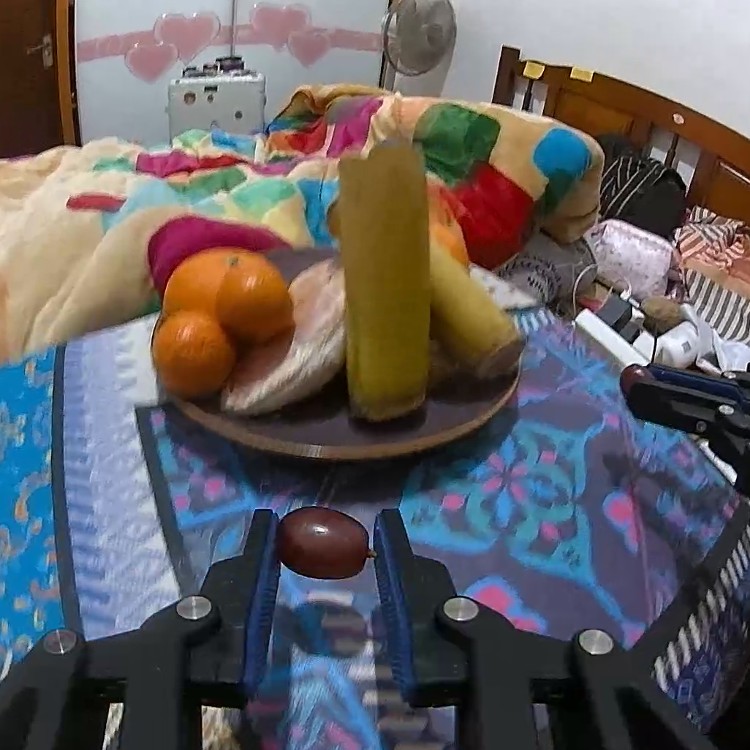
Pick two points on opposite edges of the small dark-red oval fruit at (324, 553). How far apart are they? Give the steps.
True span: about 2.0 cm
Opposite edges: (324, 506), (324, 580)
Span in pixels = 580 - 506 = 74 px
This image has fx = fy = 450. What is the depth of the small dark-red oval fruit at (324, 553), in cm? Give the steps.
Depth = focal length * true span / span in pixels = 450 * 2.0 / 74 = 12.2 cm
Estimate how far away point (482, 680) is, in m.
0.060
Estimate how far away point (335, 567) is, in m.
0.112
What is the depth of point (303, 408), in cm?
20.1
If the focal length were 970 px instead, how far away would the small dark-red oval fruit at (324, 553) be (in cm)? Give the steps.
Depth = focal length * true span / span in pixels = 970 * 2.0 / 74 = 26.2 cm
